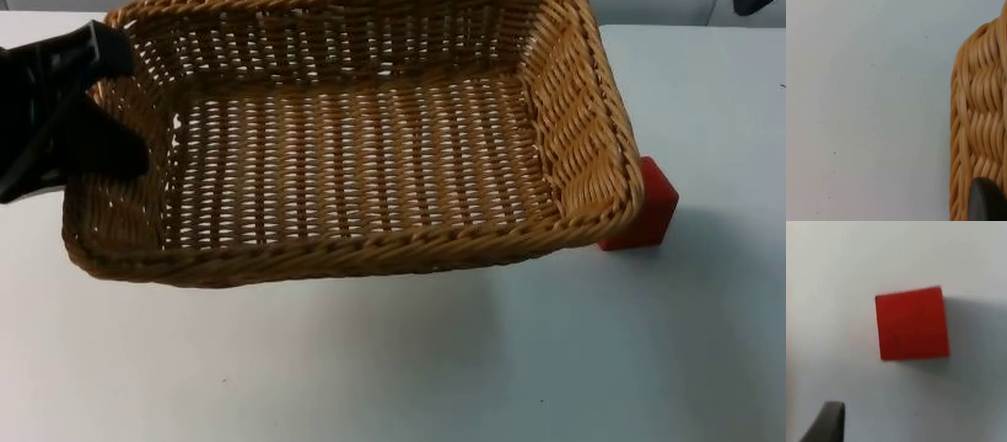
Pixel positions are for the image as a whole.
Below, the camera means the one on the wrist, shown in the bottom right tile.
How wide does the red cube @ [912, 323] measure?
Around 4.9 centimeters, I'd say.
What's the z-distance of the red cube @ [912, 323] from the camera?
That's 28.5 centimeters.
